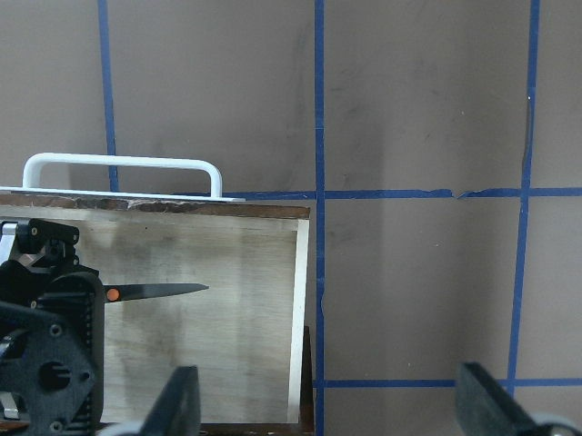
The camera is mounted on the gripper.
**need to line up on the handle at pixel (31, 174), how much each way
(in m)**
0.228 left; 0.077 up

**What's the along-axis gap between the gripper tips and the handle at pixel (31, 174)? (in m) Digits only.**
0.193

